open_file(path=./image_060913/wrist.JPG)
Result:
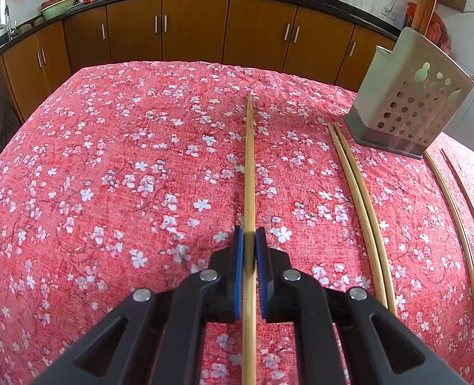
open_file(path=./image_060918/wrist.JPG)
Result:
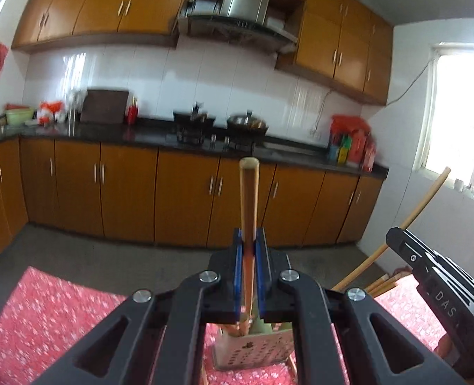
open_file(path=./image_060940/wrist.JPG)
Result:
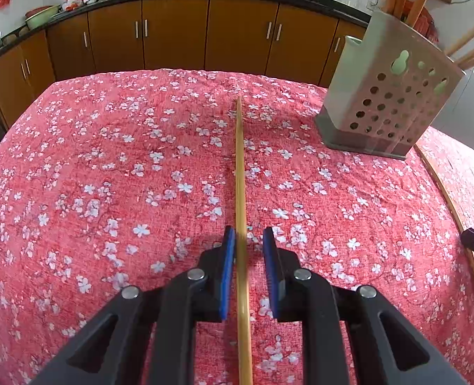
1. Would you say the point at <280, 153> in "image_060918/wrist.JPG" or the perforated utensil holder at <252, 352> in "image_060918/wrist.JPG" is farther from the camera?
The point at <280, 153> in "image_060918/wrist.JPG"
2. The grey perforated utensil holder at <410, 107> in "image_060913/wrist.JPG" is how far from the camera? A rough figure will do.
16 cm
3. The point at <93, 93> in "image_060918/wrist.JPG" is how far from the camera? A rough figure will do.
134 cm
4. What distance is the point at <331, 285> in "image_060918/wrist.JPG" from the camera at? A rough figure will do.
138 cm
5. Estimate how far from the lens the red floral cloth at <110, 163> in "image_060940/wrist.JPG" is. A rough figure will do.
15 cm
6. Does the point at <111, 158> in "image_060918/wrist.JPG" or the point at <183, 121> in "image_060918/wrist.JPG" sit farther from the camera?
The point at <183, 121> in "image_060918/wrist.JPG"
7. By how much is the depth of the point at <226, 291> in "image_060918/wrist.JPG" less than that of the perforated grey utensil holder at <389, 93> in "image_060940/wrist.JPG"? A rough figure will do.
7 cm
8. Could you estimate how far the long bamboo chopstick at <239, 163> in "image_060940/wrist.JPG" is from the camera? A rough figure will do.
17 cm
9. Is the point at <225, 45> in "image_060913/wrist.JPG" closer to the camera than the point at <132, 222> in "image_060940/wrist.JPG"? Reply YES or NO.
NO
